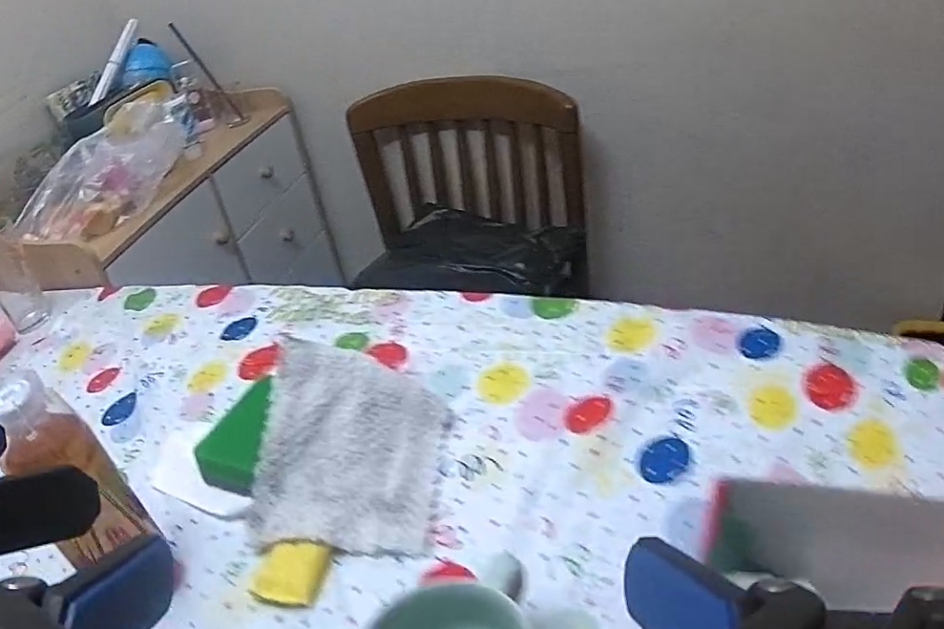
Scanned at equal distance, which of the grey cloth at pixel (347,467) or the yellow sponge at pixel (290,572) would fill fewer pixels of a time-of-flight sensor's image?

The yellow sponge

Which would you need a smaller bag to carry, the yellow sponge at pixel (290,572) or the grey cloth at pixel (347,467)?

The yellow sponge

